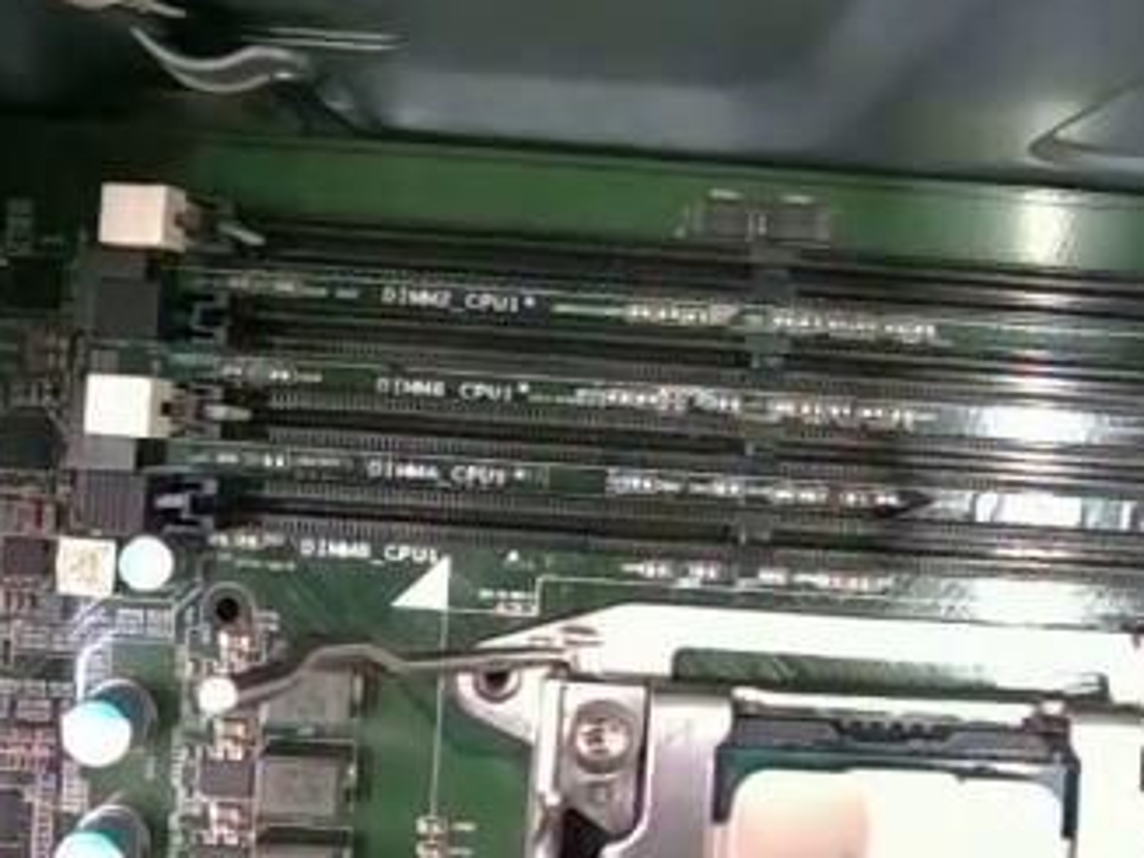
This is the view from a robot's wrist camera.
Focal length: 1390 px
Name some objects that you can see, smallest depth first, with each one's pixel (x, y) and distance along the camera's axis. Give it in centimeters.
- silver cylindrical capacitor: [103, 726], 15.7 cm
- silver cylindrical capacitor: [148, 562], 15.8 cm

